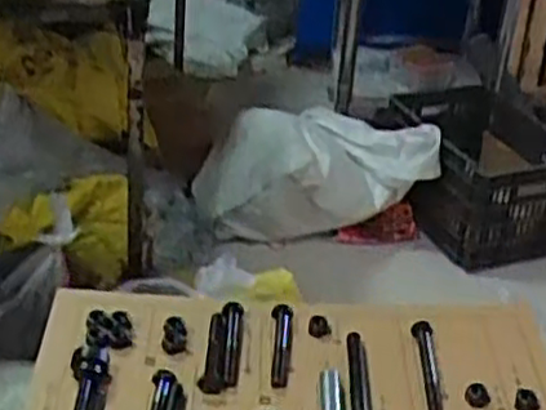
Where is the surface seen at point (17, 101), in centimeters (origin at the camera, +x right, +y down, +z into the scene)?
(-66.4, -26.9, 227.3)

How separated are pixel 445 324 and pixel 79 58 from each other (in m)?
2.23

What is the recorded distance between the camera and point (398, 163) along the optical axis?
244.2cm

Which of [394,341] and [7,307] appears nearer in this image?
[394,341]

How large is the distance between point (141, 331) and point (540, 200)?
75.77 inches

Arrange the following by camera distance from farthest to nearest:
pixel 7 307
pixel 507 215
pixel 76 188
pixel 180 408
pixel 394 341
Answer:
pixel 507 215
pixel 76 188
pixel 7 307
pixel 394 341
pixel 180 408

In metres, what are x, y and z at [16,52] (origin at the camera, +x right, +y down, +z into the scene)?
(-0.713, -0.423, 2.440)

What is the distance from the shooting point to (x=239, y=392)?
0.62 metres

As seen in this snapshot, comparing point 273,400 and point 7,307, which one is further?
point 7,307

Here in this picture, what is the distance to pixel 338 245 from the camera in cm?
248.5

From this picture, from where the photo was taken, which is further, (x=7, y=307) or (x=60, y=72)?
(x=60, y=72)

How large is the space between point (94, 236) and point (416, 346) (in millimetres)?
1605

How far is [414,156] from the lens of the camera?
2435mm

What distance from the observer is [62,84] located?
2.58 meters

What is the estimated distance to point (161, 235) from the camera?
2.46 metres

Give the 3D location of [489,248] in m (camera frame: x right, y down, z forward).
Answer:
(0.623, 0.124, 2.437)

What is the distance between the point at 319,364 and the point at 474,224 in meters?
1.85

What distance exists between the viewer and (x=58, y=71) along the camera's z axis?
258.5 cm

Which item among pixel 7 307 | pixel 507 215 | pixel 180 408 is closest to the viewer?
pixel 180 408

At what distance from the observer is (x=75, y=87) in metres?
2.60

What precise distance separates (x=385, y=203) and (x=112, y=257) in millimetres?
776

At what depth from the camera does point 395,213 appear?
248.7cm

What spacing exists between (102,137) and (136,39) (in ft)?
2.52
